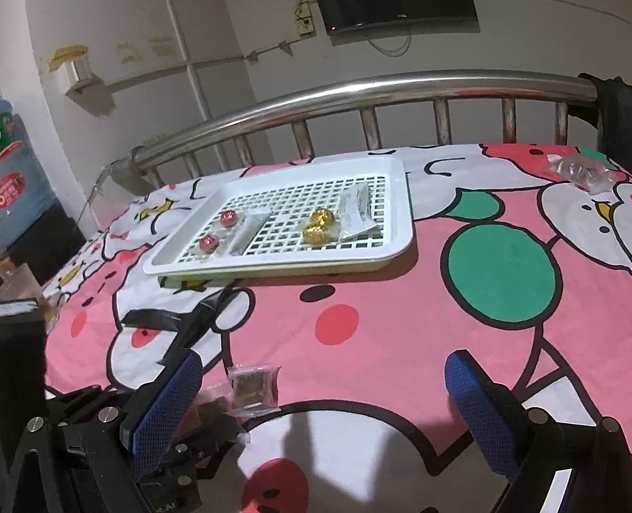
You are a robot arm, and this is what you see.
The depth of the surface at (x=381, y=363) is 7.8 inches.
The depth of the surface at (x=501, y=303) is 8.1 inches.
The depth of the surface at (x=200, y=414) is 7.0 inches.
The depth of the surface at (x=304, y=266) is 10.2 inches.
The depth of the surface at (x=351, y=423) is 6.6 inches.
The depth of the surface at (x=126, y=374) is 9.5 inches.
